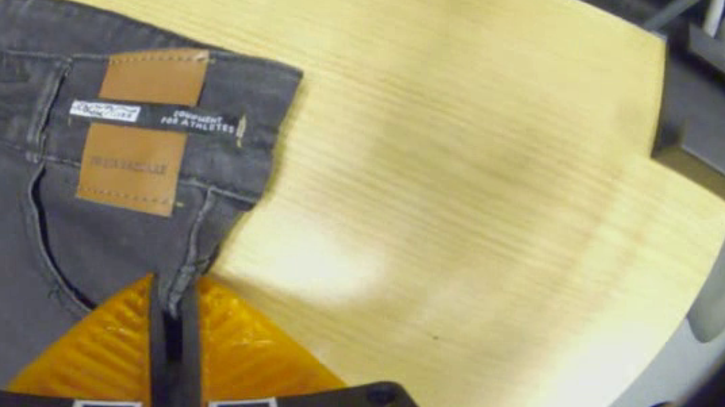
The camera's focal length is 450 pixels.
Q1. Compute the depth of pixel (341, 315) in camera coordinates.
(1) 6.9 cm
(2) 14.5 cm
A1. 2

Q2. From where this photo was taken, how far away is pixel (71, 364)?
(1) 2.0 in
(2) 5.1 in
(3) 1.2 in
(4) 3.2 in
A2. 4

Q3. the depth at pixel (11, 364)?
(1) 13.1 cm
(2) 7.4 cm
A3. 1

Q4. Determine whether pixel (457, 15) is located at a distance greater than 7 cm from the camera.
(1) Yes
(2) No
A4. 1

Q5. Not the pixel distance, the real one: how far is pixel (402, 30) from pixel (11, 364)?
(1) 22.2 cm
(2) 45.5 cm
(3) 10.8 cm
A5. 1

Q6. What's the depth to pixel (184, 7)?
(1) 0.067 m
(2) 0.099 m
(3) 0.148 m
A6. 3

